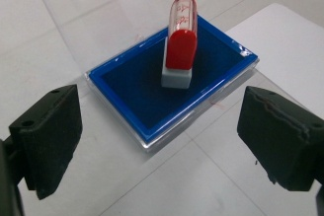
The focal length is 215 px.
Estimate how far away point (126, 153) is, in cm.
16.9
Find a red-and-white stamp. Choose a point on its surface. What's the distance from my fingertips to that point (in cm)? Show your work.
Where the fingertips would meet: at (155, 109), depth ~ 10.8 cm
Red-and-white stamp: at (179, 44), depth ~ 14.3 cm
Forward = object depth - fingertip depth = 14.3 - 10.8 = 3.5 cm
Right of the fingertips ~ 1.7 cm
Down from the fingertips ~ -4.5 cm
Distance = sqrt(forward**2 + right**2 + down**2) = sqrt(3.5**2 + 1.7**2 + (-4.5)**2) = 5.9 cm
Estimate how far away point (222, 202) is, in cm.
15.1
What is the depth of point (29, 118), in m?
0.07
